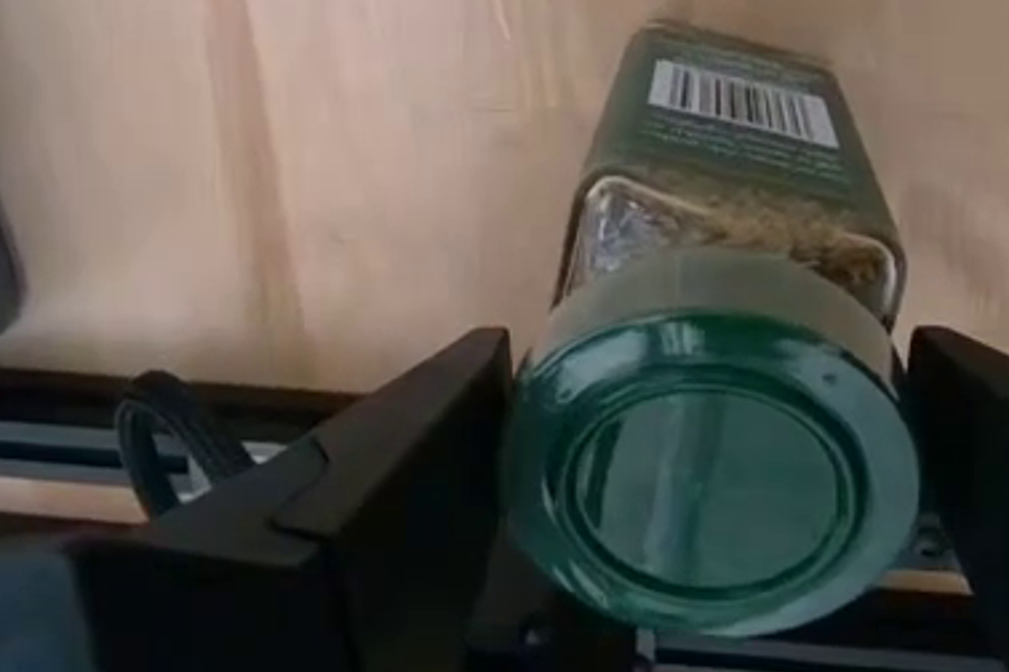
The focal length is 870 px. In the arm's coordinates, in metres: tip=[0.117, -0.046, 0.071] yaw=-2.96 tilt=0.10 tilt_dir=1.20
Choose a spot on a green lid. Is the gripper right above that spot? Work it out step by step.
Green lid: at (569, 438)
Going straight down, the gripper lands at: (706, 378)
Error right in the picture ~ -0.015 m
Error up in the picture ~ 0.008 m (measured in the arm's xy plane; from this camera angle, the point appears below the landing spot)
Picture right, in the arm's axes = (cos(yaw), sin(yaw)) = (cos(-2.96), sin(-2.96)) = (-0.984, -0.181)
Picture up, in the arm's axes = (-sin(yaw), cos(yaw)) = (0.181, -0.984)
Move = error right * picture right + error up * picture up = -0.015 * (-0.984, -0.181) + 0.008 * (0.181, -0.984) = (0.016, -0.005) m
New position = tip + move = (0.117, -0.046) + (0.016, -0.005) = (0.133, -0.051) m
Distance to move = sqrt(0.016**2 + (-0.005)**2) = 0.017 m
Lined up (within 0.02 m)? 0.017 < 0.02, so yes
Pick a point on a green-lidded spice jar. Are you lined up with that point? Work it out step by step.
Green-lidded spice jar: at (706, 438)
Going straight down, the gripper lands at: (706, 378)
Error right in the picture ~ -0.002 m
Error up in the picture ~ 0.008 m (measured in the arm's xy plane; from this camera angle, the point appears below the landing spot)
Picture right, in the arm's axes = (cos(yaw), sin(yaw)) = (cos(-2.96), sin(-2.96)) = (-0.984, -0.181)
Picture up, in the arm's axes = (-sin(yaw), cos(yaw)) = (0.181, -0.984)
Move = error right * picture right + error up * picture up = -0.002 * (-0.984, -0.181) + 0.008 * (0.181, -0.984) = (0.003, -0.008) m
New position = tip + move = (0.117, -0.046) + (0.003, -0.008) = (0.120, -0.054) m
Distance to move = sqrt(0.003**2 + (-0.008)**2) = 0.009 m
Lined up (within 0.02 m)? 0.009 < 0.02, so yes
